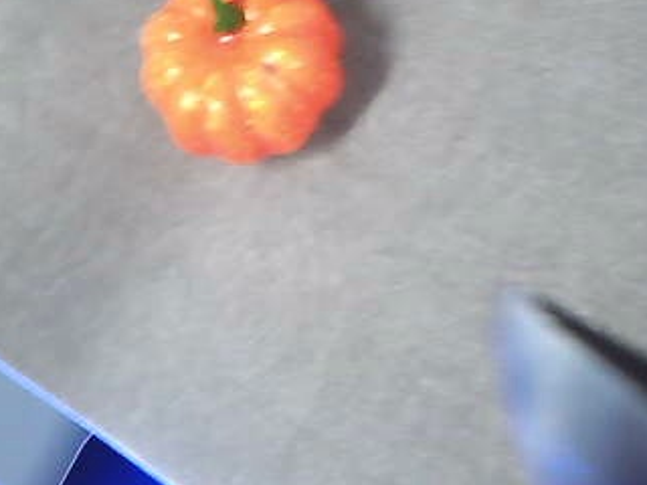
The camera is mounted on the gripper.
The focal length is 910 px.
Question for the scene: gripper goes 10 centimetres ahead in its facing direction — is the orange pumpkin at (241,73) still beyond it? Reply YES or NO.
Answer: YES
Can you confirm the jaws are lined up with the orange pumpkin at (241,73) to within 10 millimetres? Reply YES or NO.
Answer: NO
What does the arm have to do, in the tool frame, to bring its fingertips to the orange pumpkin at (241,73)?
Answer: right 0.4 centimetres, down 3.2 centimetres, forward 21.2 centimetres
